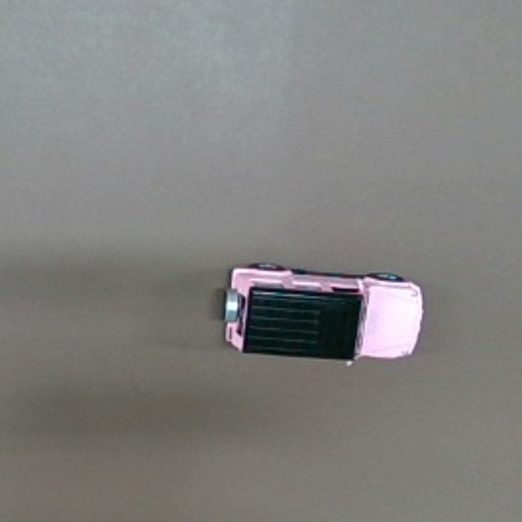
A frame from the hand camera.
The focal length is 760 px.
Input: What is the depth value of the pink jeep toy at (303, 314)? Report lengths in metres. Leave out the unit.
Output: 0.462
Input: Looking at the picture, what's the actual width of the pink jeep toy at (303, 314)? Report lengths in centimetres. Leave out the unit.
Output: 5.3
